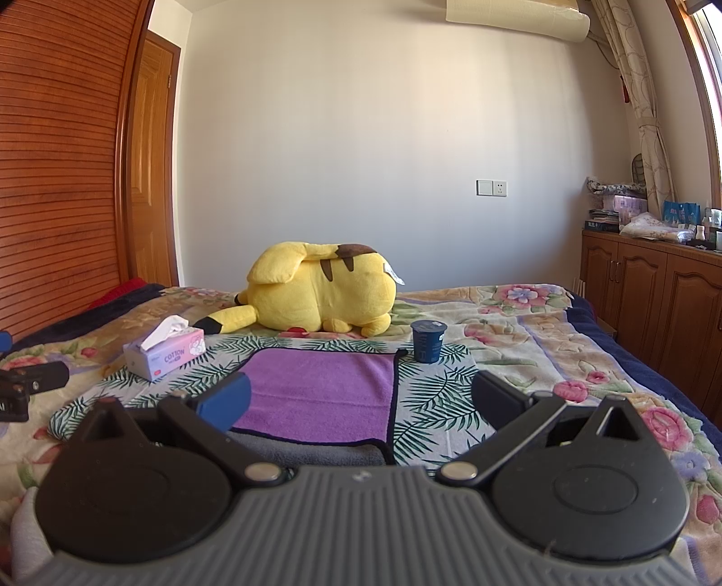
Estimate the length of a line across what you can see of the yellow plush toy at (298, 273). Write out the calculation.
True span ≈ 21.0 cm
Endpoints: (298, 327), (299, 242)
Span in the image = √((299 - 298)² + (327 - 242)²) = 85 px
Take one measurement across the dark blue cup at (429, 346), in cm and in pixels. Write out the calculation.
True span ≈ 7.8 cm
Endpoints: (429, 320), (429, 363)
Span in the image = 363 - 320 = 43 px
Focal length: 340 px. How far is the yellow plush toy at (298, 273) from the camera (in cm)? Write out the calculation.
Distance from the camera = focal length × true span / span in the image = 340 × 21.0 / 85 = 84.0 cm
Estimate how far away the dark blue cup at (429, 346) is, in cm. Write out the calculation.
Distance from the camera = focal length × true span / span in the image = 340 × 7.8 / 43 = 61.7 cm
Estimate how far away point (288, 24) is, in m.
1.473
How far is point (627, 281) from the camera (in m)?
1.167
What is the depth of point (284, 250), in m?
0.798
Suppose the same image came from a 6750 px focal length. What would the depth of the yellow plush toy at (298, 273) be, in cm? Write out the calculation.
Distance from the camera = focal length × true span / span in the image = 6750 × 21.0 / 85 = 1667.6 cm
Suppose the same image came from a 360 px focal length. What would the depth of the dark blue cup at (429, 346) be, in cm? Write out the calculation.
Distance from the camera = focal length × true span / span in the image = 360 × 7.8 / 43 = 65.3 cm
